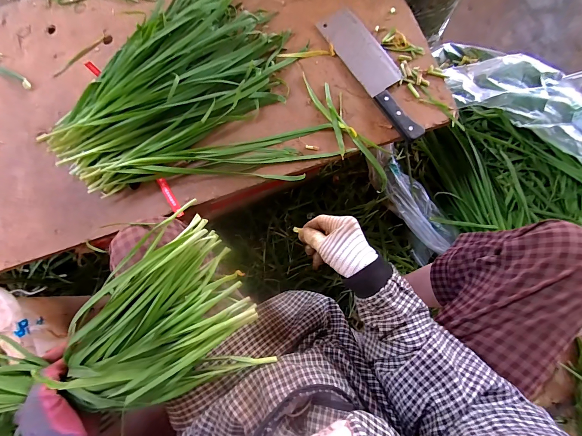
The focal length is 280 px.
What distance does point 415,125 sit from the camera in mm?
437

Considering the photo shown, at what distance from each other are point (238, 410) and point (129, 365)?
0.436ft

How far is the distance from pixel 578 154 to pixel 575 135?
0.03 m

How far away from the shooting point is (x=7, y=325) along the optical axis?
0.43 meters

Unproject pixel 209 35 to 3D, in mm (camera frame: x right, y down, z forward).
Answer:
(-131, -294, 459)

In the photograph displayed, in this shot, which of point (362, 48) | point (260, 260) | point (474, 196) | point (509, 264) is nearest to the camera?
point (509, 264)

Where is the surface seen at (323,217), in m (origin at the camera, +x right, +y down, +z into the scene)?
(0.047, -0.001, 0.391)

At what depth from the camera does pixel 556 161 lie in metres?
0.56

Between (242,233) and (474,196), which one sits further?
(242,233)

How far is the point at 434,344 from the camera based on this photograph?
31.5cm

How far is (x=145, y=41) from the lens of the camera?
430 millimetres

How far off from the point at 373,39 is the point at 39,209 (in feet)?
2.06

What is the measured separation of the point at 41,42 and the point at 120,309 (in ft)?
1.78

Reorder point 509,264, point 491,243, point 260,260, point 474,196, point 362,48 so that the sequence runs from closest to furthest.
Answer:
point 509,264 < point 491,243 < point 362,48 < point 474,196 < point 260,260

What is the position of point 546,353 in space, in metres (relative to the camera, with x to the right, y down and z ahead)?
(0.300, 0.159, 0.314)

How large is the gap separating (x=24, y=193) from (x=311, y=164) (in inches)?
18.59

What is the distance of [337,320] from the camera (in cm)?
44.5

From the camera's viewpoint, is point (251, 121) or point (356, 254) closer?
point (356, 254)

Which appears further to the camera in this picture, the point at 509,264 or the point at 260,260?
the point at 260,260

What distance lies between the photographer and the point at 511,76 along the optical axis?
1.851 ft

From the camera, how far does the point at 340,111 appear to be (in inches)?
18.32

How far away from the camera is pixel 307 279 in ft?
2.19

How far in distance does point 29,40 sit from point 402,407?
85.1 cm
